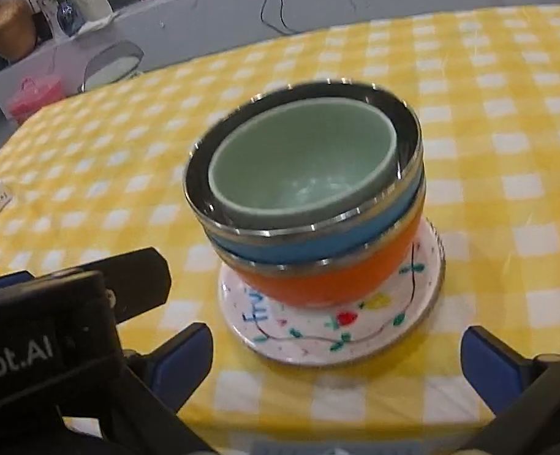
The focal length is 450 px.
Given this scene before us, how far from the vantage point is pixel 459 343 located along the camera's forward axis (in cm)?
23.6

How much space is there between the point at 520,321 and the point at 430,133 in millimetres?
199

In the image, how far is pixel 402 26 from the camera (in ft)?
1.851

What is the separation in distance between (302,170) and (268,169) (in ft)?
0.061

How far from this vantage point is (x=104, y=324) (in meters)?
0.090

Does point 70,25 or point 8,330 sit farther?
point 70,25

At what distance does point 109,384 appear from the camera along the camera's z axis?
0.088m

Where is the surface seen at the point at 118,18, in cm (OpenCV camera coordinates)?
(-72.7, -89.5, 177.5)

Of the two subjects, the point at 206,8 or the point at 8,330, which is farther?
the point at 206,8

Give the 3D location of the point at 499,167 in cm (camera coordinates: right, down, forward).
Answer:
(16.6, -4.6, 32.2)

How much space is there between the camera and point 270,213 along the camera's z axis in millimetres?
193

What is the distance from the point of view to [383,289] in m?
0.262

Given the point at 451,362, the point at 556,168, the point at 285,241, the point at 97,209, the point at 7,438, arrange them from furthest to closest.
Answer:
the point at 97,209
the point at 556,168
the point at 451,362
the point at 285,241
the point at 7,438

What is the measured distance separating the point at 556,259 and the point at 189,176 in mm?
222

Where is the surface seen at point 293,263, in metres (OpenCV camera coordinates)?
(0.006, 0.015, 0.201)

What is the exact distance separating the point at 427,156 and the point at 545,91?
0.152 m

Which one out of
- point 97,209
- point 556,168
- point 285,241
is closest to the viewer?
point 285,241

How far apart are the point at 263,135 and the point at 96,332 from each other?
0.589 ft

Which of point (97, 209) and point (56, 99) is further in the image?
point (56, 99)

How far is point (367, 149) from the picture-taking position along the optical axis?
0.731ft

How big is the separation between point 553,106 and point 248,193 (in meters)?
0.304

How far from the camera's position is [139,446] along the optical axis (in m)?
0.067

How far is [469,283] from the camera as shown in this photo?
10.24 inches
